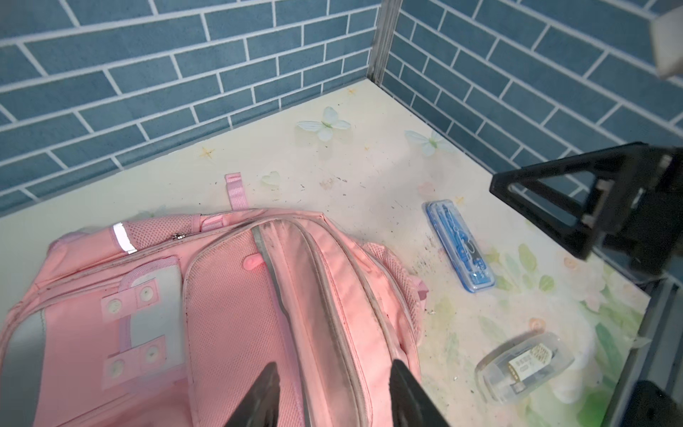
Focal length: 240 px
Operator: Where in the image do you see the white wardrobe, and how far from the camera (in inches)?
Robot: white wardrobe not visible
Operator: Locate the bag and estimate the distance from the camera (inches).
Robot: column 228, row 314, 9.4 inches
